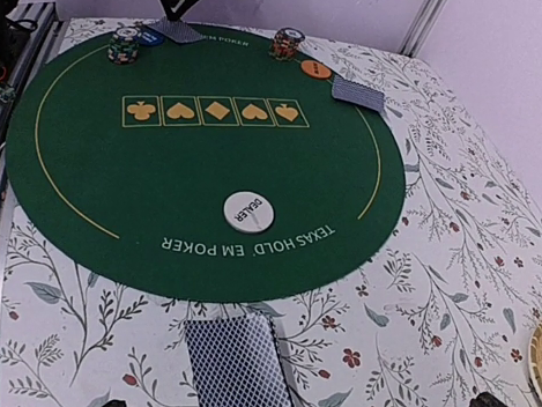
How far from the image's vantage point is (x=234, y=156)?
0.414 metres

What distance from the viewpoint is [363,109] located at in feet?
1.807

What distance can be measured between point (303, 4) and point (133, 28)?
1.177ft

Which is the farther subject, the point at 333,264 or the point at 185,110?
the point at 185,110

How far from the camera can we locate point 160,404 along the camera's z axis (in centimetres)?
24.1

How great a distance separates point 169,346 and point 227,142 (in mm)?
231

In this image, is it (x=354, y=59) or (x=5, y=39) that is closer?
(x=5, y=39)

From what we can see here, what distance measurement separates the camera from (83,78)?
1.442 ft

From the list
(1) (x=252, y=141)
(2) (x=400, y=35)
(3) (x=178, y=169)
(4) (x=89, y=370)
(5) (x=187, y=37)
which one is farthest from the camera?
(2) (x=400, y=35)

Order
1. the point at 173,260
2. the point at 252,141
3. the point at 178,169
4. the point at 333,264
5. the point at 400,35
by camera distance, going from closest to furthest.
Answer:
the point at 173,260
the point at 333,264
the point at 178,169
the point at 252,141
the point at 400,35

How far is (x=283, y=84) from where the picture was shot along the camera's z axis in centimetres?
53.4

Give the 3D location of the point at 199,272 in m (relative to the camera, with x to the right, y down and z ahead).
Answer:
(-0.059, 0.056, 0.315)

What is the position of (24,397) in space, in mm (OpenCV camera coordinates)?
(-173, 130, 214)

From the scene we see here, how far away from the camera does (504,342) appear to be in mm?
346

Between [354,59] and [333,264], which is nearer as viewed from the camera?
[333,264]

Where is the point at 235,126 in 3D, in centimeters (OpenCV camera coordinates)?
(-4.1, -8.8, 44.6)

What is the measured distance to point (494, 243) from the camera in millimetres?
443

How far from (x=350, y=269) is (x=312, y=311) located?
0.201 ft

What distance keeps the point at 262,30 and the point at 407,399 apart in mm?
598

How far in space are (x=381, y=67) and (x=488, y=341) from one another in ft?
1.700

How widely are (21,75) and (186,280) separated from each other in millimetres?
367

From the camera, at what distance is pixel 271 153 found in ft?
1.421

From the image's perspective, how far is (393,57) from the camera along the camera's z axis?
73.4cm
